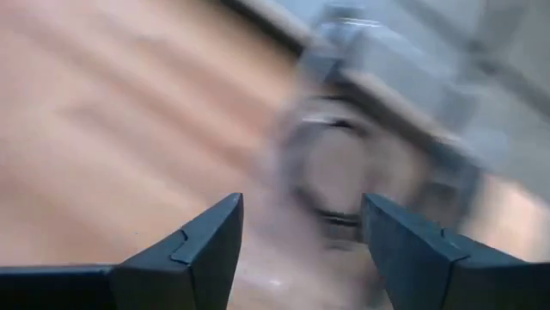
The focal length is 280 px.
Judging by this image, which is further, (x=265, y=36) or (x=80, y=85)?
(x=265, y=36)

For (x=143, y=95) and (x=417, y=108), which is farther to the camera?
(x=417, y=108)

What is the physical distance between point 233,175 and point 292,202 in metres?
0.067

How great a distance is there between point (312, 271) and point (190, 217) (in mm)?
130

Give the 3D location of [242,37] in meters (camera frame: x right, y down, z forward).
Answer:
(-0.043, -0.135, 0.316)

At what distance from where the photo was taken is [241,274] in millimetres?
259

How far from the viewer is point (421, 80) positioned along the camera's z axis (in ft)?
1.231

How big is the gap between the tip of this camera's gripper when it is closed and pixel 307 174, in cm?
18.7

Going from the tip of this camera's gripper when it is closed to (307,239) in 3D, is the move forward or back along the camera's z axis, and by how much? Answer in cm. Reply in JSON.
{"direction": "forward", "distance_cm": 17.1}

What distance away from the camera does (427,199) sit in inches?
11.75

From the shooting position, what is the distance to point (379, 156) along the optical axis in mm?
321

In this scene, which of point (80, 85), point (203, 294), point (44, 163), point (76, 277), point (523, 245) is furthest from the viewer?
point (523, 245)

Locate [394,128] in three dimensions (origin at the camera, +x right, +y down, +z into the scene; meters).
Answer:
(0.131, -0.031, 0.322)

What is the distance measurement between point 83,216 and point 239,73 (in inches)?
7.93

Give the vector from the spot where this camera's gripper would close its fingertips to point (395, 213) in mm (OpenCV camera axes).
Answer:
(25, -1, -24)

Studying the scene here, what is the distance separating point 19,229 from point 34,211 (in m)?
0.017

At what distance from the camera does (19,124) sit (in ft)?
0.799

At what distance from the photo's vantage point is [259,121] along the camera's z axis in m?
0.298

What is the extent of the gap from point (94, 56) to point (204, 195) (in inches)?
6.92

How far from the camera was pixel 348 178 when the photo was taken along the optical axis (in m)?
0.305

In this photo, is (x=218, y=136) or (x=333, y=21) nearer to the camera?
(x=218, y=136)

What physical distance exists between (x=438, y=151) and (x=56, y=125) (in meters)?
0.391

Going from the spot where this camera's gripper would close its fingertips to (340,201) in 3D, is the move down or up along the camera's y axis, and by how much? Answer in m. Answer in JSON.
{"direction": "down", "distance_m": 0.030}

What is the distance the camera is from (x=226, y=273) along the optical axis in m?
0.084

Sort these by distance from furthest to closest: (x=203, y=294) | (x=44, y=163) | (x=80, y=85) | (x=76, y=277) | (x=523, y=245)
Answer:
(x=523, y=245)
(x=80, y=85)
(x=44, y=163)
(x=203, y=294)
(x=76, y=277)

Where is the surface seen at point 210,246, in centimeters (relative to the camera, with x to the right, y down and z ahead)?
(-1.7, 2.3, 7.0)

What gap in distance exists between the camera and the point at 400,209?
8.7 cm
